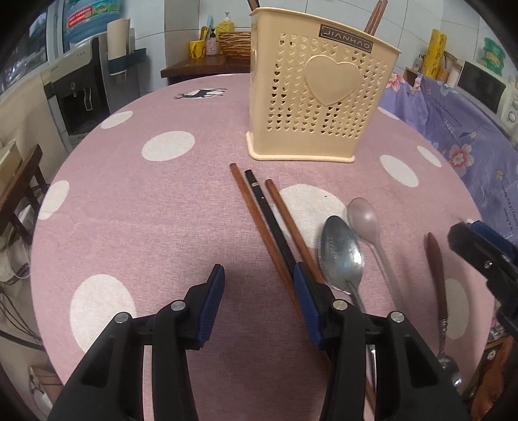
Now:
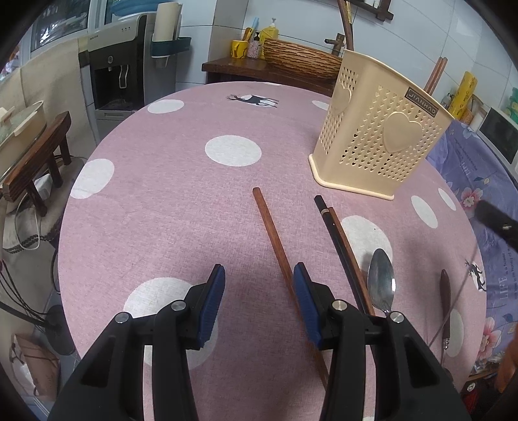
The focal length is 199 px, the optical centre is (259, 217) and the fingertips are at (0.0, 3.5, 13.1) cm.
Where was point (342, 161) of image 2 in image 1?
[270, 127]
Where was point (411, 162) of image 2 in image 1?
[361, 113]
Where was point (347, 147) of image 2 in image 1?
[270, 110]
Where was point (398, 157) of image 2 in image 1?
[340, 109]
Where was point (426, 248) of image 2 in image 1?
[403, 210]
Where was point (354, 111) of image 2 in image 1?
[262, 69]
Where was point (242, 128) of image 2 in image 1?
[181, 122]
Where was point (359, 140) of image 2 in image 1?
[281, 99]
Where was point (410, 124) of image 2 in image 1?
[339, 66]
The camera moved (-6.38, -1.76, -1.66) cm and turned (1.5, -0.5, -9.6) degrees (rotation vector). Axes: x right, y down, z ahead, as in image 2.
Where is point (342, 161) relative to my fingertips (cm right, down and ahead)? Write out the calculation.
Match in image 1: (270, 127)
Lens distortion: too large to triangulate
Depth ≈ 19.8 cm
Right of the camera ≈ 9.0 cm
Down from the camera ≈ -6.1 cm
Offset = (right, down, depth) - fingertips = (9.0, -6.1, 19.8) - (0.0, 3.5, 13.1) = (9.0, -9.6, 6.7) cm
Between the fingers? no
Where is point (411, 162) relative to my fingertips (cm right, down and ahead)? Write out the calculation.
Match in image 1: (361, 113)
Lens distortion: too large to triangulate
Depth ≈ 18.5 cm
Right of the camera ≈ 18.6 cm
Down from the camera ≈ -6.7 cm
Offset = (right, down, depth) - fingertips = (18.6, -6.7, 18.5) - (0.0, 3.5, 13.1) = (18.6, -10.2, 5.4) cm
Between the fingers? no
